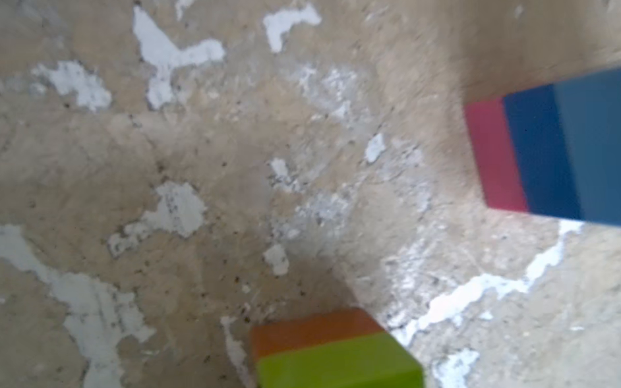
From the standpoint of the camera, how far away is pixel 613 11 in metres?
0.141

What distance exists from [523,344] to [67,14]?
0.505 ft

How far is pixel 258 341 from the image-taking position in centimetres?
11.1

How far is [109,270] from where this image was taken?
0.372 feet

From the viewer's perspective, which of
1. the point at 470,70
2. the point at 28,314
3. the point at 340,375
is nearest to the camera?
the point at 340,375

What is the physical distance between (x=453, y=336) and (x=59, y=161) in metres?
0.114

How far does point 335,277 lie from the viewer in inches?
4.91

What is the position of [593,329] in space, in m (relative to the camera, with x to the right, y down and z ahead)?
(0.099, 0.044, 0.145)

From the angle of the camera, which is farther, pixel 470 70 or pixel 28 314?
pixel 470 70

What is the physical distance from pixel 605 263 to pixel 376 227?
0.087m

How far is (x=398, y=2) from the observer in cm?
12.5

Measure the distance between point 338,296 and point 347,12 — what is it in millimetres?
74

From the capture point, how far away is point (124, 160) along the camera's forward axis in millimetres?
113

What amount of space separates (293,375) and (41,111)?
7.9 centimetres

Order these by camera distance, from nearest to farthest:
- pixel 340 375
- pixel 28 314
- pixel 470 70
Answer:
pixel 340 375 → pixel 28 314 → pixel 470 70

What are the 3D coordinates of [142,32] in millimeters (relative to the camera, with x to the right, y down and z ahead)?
(-39, -37, 112)

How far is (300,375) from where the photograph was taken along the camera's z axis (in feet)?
0.303

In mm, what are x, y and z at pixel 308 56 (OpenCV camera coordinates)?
(0, -35, 120)

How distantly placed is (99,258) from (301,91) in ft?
0.203

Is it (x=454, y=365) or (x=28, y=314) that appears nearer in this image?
(x=28, y=314)

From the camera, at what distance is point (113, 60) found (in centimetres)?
11.1

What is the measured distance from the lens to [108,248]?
0.370 feet
